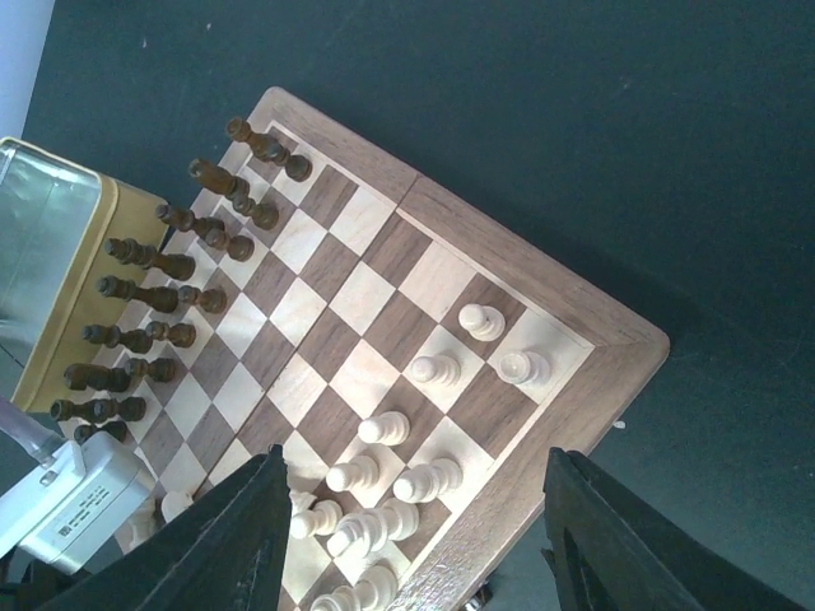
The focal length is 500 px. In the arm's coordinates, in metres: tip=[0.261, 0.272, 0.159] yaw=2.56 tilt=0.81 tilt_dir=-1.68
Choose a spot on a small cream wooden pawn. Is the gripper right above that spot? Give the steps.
Small cream wooden pawn: at (358, 474)
Spot straight below the gripper: (556, 452)
Error right in the image ≈ -0.082 m
Error up in the image ≈ -0.010 m
Image right, in the arm's axes = (cos(yaw), sin(yaw)) = (cos(2.56), sin(2.56)) = (-0.836, 0.549)
Image up, in the arm's axes = (-sin(yaw), cos(yaw)) = (-0.549, -0.836)
Move = error right × image right + error up × image up = -0.082 × (-0.836, 0.549) + (-0.010) × (-0.549, -0.836) = (0.074, -0.037) m
New position = tip + move = (0.261, 0.272) + (0.074, -0.037) = (0.335, 0.235) m
Distance to move = √(0.074² + (-0.037)²) = 0.083 m
Lined up (within 0.02 m)? 0.083 ≥ 0.02, so no
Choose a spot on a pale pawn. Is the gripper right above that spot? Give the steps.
Pale pawn: at (428, 480)
Spot straight below the gripper: (556, 452)
Error right in the image ≈ -0.041 m
Error up in the image ≈ -0.009 m
Image right, in the arm's axes = (cos(yaw), sin(yaw)) = (cos(2.56), sin(2.56)) = (-0.836, 0.549)
Image up, in the arm's axes = (-sin(yaw), cos(yaw)) = (-0.549, -0.836)
Move = error right × image right + error up × image up = -0.041 × (-0.836, 0.549) + (-0.009) × (-0.549, -0.836) = (0.039, -0.015) m
New position = tip + move = (0.261, 0.272) + (0.039, -0.015) = (0.300, 0.257) m
Distance to move = √(0.039² + (-0.015)²) = 0.042 m
Lined up (within 0.02 m)? 0.042 ≥ 0.02, so no
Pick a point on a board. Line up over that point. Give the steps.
Board: at (349, 292)
Spot straight below the gripper: (556, 452)
Error right in the image ≈ -0.097 m
Error up in the image ≈ 0.081 m
Image right, in the arm's axes = (cos(yaw), sin(yaw)) = (cos(2.56), sin(2.56)) = (-0.836, 0.549)
Image up, in the arm's axes = (-sin(yaw), cos(yaw)) = (-0.549, -0.836)
Move = error right × image right + error up × image up = -0.097 × (-0.836, 0.549) + 0.081 × (-0.549, -0.836) = (0.037, -0.121) m
New position = tip + move = (0.261, 0.272) + (0.037, -0.121) = (0.298, 0.151) m
Distance to move = √(0.037² + (-0.121)²) = 0.127 m
Lined up before the move (within 0.02 m)? 0.127 ≥ 0.02, so no
